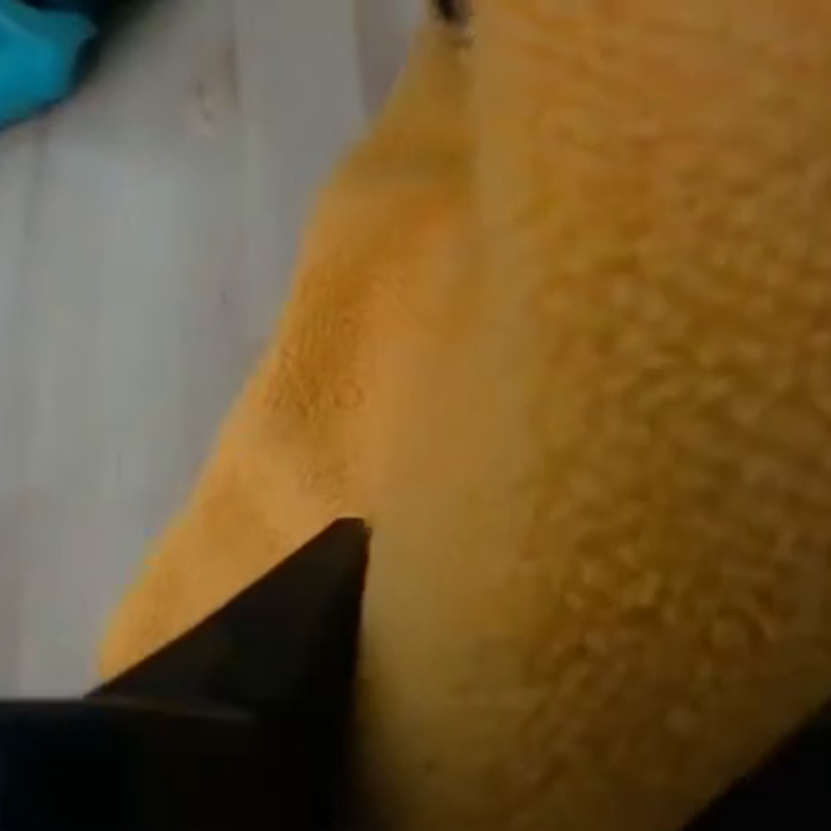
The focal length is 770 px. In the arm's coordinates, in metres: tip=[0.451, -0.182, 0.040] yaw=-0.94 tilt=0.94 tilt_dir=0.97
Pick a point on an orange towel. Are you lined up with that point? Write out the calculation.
Orange towel: at (431, 542)
Going straight down, the gripper lands at: (544, 619)
Offset right in the image ≈ 0.007 m, after correcting for the viewing angle (in raw pixels, the point is left of the landing spot)
Offset up in the image ≈ -0.010 m, after correcting for the viewing angle (in raw pixels, the point is above the landing spot)
Image right, in the arm's axes = (cos(yaw), sin(yaw)) = (cos(-0.94), sin(-0.94)) = (0.590, -0.808)
Image up, in the arm's axes = (-sin(yaw), cos(yaw)) = (0.808, 0.590)
Move = offset right * image right + offset up * image up = 0.007 * (0.590, -0.808) + (-0.010) * (0.808, 0.590) = (-0.004, -0.012) m
Goal = tip + move = (0.451, -0.182) + (-0.004, -0.012) = (0.447, -0.194) m
Length of the move = sqrt((-0.004)^2 + (-0.012)^2) = 0.013 m
Lined up (within 0.02 m)? 0.013 < 0.02, so yes
